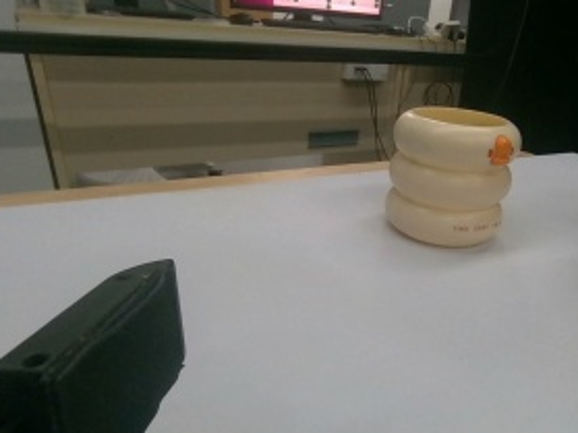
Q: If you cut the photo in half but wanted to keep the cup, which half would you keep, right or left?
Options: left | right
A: right
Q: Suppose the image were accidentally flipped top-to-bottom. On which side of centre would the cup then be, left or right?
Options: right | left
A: right
